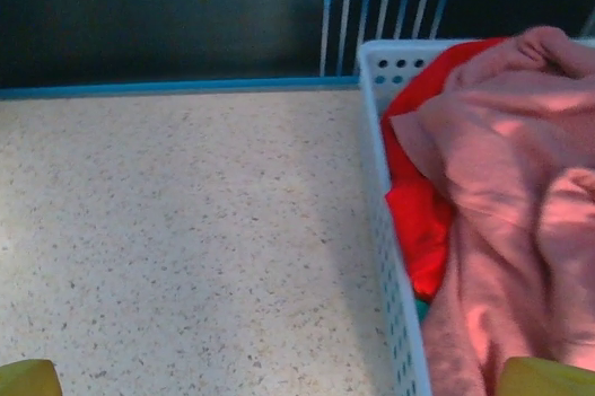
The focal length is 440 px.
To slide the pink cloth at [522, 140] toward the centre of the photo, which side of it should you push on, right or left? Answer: Right
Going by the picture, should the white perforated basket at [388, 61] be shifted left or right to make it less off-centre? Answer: Left
